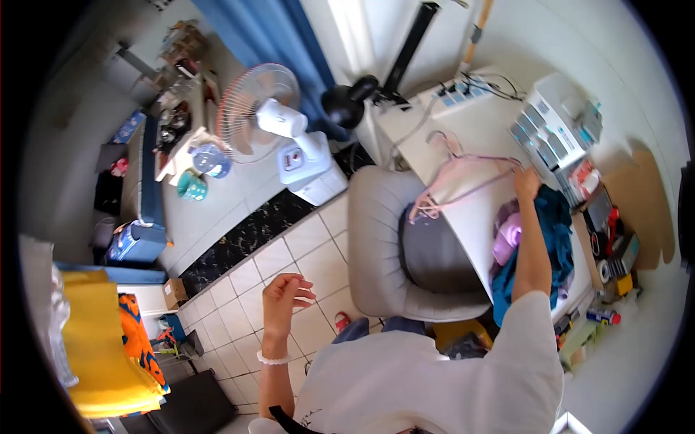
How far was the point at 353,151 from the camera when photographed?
1421mm

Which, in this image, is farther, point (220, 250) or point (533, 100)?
point (220, 250)

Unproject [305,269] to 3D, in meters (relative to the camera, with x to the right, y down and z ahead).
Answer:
(-0.341, 0.335, 1.393)

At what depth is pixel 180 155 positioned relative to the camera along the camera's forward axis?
128.8 centimetres

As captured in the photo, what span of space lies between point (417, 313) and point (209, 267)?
1664mm

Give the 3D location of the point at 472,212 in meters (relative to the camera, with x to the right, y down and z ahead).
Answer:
(0.306, -0.016, 0.542)

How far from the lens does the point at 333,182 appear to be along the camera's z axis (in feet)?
3.973

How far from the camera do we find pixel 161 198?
1509mm

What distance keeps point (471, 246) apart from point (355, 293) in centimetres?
33.2

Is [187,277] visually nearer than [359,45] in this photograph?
No

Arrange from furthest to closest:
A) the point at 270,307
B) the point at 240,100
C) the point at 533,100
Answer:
the point at 240,100
the point at 533,100
the point at 270,307

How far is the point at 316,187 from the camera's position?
3.831ft

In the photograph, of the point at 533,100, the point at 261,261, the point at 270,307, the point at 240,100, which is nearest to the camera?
the point at 270,307

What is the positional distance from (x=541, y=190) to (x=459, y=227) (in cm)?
28.1

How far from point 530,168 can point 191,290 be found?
2407 millimetres

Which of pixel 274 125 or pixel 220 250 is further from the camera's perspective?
pixel 220 250

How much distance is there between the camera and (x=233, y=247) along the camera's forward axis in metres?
1.501

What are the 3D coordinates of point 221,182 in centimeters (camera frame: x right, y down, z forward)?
(-112.3, -29.2, 155.4)

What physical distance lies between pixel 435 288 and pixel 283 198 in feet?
3.745

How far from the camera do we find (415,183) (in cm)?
85.6

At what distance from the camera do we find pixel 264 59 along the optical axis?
0.649 m

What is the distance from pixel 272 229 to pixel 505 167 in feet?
4.589

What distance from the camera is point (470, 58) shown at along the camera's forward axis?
1.963 feet
